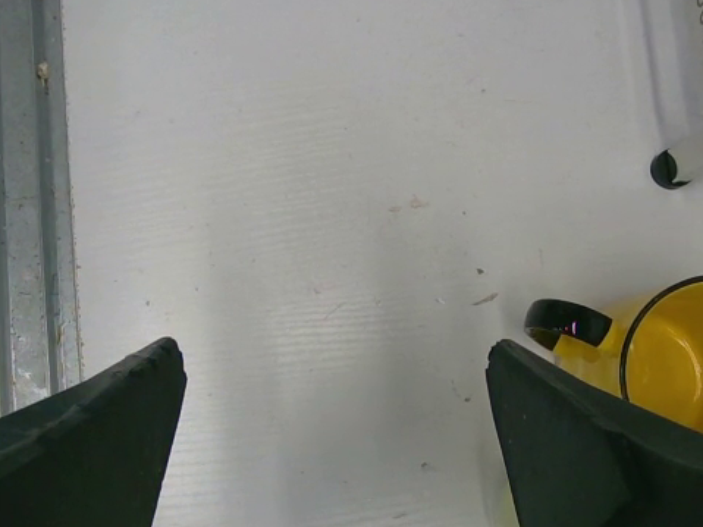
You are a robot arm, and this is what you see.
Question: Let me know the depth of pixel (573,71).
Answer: approx. 0.352 m

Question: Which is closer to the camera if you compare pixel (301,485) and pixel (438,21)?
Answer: pixel (301,485)

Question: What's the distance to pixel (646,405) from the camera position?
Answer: approx. 0.310 m

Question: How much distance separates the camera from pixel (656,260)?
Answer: approx. 0.330 m

